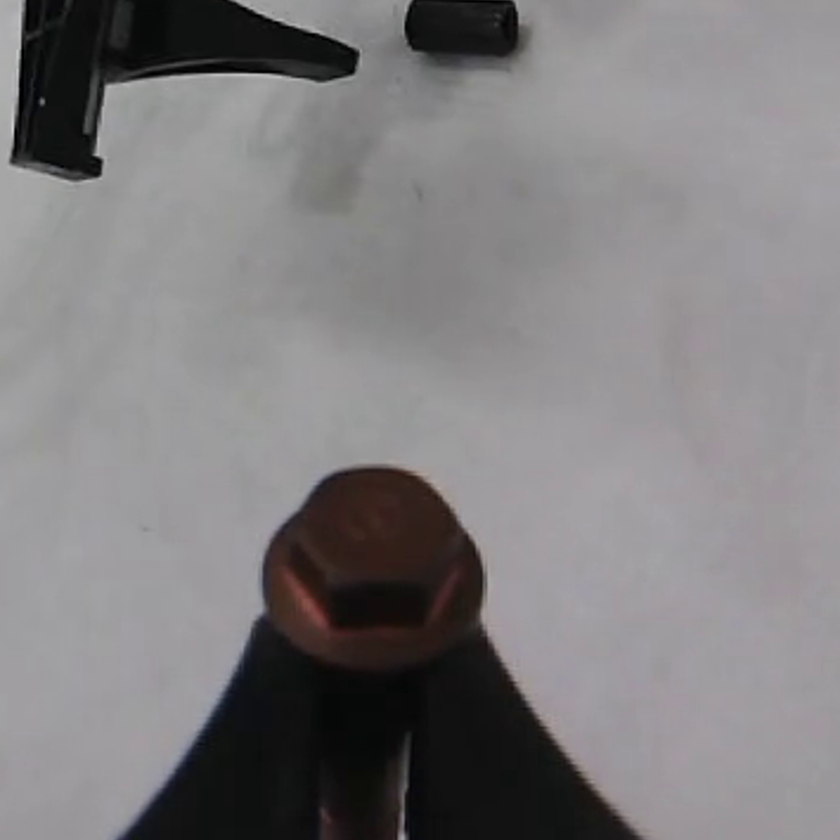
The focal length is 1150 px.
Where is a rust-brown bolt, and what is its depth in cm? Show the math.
Position in the image: (372, 569)
Edge pixels: (303, 507), (446, 649)
Size in the image = √((446 − 303)² + (649 − 507)²) = 202 px
Physical size ≈ 1.6 cm
Depth = focal length × physical size / size in the image = 1150 × 1.6 / 202 = 9.1 cm
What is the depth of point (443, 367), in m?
0.35
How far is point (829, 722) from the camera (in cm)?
28.3
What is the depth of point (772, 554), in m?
0.30
